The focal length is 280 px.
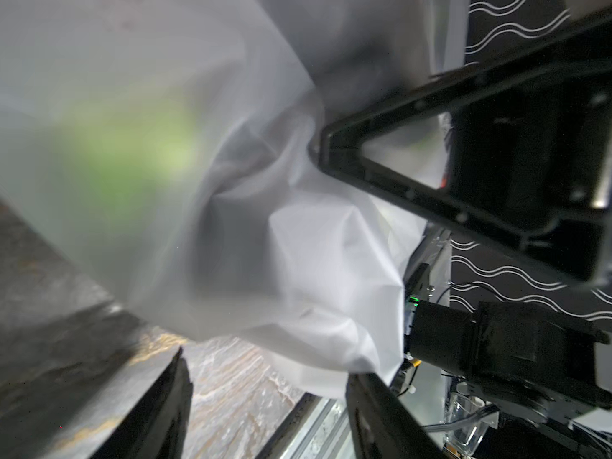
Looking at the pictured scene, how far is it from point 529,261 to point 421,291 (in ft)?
1.079

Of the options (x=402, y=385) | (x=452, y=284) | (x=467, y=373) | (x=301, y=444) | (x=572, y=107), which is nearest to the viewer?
(x=572, y=107)

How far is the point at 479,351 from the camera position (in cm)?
29.5

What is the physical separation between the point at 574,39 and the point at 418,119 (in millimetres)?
35

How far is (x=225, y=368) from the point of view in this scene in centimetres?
13.5

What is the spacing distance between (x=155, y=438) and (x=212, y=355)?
6.5cm

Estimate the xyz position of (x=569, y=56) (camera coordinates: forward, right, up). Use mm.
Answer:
(75, 63, 39)

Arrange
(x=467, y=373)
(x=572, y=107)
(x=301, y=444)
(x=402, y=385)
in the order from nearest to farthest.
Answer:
1. (x=572, y=107)
2. (x=301, y=444)
3. (x=467, y=373)
4. (x=402, y=385)

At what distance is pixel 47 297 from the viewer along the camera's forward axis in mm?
73

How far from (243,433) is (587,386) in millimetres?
275

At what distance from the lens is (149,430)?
0.205 ft

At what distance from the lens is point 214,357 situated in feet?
0.422

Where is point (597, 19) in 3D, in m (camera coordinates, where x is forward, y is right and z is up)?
(0.071, 0.066, 0.045)

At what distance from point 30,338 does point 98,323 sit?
17 millimetres

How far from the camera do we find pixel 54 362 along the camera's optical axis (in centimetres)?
7.7

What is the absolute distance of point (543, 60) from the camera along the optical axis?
0.252ft

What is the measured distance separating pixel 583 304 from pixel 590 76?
0.585m

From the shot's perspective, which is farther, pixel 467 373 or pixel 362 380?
pixel 467 373

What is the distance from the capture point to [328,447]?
23.8 centimetres

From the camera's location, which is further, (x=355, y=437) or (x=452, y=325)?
(x=452, y=325)

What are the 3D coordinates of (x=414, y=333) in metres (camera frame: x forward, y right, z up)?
(0.332, 0.116, -0.106)

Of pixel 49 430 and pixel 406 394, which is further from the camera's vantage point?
pixel 406 394

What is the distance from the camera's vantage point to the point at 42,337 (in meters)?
0.073
